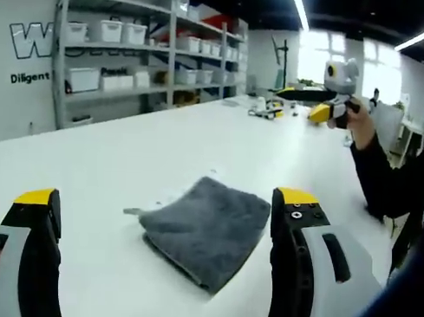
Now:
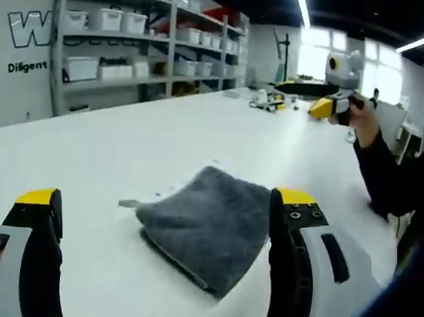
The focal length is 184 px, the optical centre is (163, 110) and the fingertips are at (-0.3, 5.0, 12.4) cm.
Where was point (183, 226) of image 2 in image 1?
[180, 231]
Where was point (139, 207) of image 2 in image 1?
[141, 214]
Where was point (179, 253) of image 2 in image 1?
[177, 254]
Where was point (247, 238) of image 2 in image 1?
[236, 241]
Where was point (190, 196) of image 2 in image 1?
[187, 204]
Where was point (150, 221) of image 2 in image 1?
[151, 226]
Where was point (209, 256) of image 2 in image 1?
[202, 257]
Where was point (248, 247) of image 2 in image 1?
[237, 248]
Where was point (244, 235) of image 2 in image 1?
[234, 238]
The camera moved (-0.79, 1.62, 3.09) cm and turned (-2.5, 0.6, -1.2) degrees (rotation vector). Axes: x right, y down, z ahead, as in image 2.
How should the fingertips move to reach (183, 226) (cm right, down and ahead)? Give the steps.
Same point in image 1: (180, 231)
Lens distortion: too large to triangulate
Depth by eye ≈ 20.6 cm
Right of the camera ≈ 2.6 cm
Down from the camera ≈ 15.3 cm
From the fingertips = (right, down, depth) − fingertips = (2.6, 15.3, 20.6) − (-0.3, 5.0, 12.4) = (2.9, 10.3, 8.2) cm
Between the fingers? no
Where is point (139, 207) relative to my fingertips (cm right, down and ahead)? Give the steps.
Same point in image 1: (141, 214)
Lens distortion: too large to triangulate
Depth by eye ≈ 24.4 cm
Right of the camera ≈ -3.7 cm
Down from the camera ≈ 14.4 cm
From the fingertips = (right, down, depth) − fingertips = (-3.7, 14.4, 24.4) − (-0.3, 5.0, 12.4) = (-3.4, 9.4, 12.0) cm
Between the fingers? no
